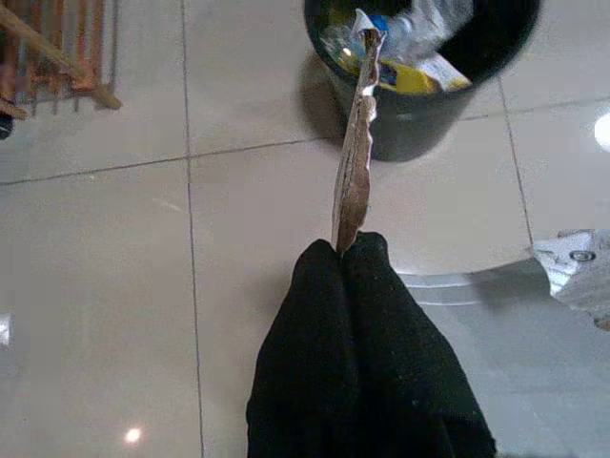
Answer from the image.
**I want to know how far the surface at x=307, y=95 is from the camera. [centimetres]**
67.3 cm

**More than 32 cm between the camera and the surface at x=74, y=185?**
yes

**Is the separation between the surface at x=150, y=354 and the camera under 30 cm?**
no

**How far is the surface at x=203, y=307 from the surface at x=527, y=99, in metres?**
0.650 m

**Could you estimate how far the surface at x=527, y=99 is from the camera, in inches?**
25.5 in

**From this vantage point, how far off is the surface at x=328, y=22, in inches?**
19.5 in

